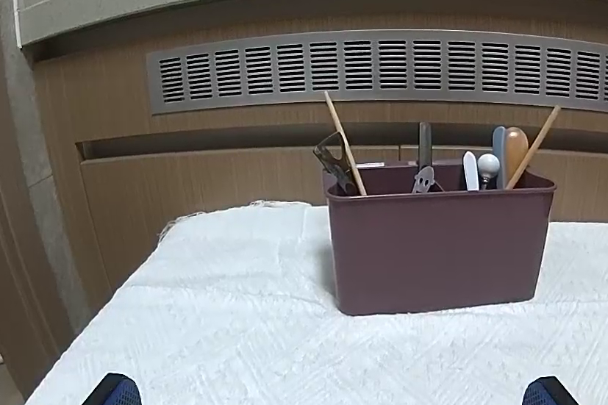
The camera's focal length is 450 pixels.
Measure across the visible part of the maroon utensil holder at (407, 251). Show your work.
True size: about 13.2 cm
Edges: (439, 161), (446, 309)
Apparent size = sqrt((446 - 439)^2 + (309 - 161)^2) = 148 px
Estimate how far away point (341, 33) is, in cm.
45.3
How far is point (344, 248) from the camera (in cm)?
34.7
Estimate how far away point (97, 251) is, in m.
0.636
